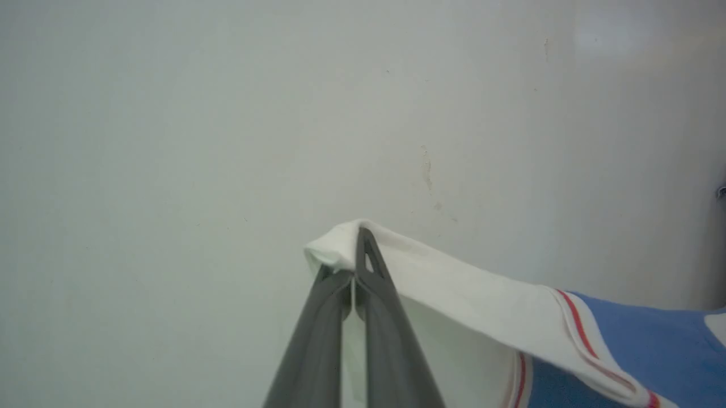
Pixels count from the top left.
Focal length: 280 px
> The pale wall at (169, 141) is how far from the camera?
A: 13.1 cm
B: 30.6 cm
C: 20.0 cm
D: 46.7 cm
D: 46.7 cm
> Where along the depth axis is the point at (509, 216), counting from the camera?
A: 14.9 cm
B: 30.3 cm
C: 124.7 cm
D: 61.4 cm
D: 61.4 cm
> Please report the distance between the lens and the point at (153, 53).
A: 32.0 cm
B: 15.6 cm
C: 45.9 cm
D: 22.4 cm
C: 45.9 cm
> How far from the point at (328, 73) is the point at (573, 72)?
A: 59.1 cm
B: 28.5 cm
A: 59.1 cm
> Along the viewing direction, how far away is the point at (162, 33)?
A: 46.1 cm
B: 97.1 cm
A: 46.1 cm
